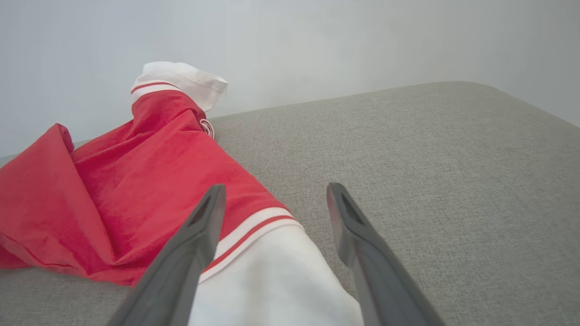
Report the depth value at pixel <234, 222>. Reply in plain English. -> I'd say 0.173 m.
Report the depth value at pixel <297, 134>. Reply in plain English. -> 0.325 m, roughly.
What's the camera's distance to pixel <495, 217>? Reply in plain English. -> It's about 0.186 m away.
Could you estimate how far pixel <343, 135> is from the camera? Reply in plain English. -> It's about 0.306 m away.
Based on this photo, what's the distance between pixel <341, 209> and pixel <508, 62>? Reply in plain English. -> Roughly 0.714 m.
